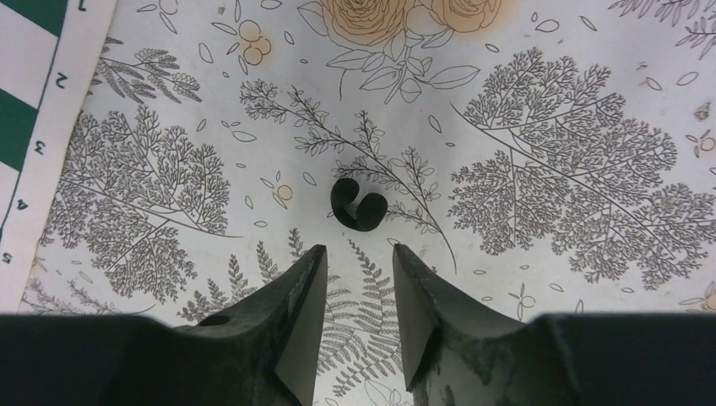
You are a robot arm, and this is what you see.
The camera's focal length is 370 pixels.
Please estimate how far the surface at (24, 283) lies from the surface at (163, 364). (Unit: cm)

approximately 24.7 centimeters

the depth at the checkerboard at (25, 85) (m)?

approximately 0.171 meters

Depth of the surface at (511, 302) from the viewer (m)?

approximately 0.182 meters

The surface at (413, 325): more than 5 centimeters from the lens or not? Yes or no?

yes

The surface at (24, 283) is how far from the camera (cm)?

approximately 20.8 centimeters

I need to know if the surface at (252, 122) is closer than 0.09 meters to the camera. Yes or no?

no

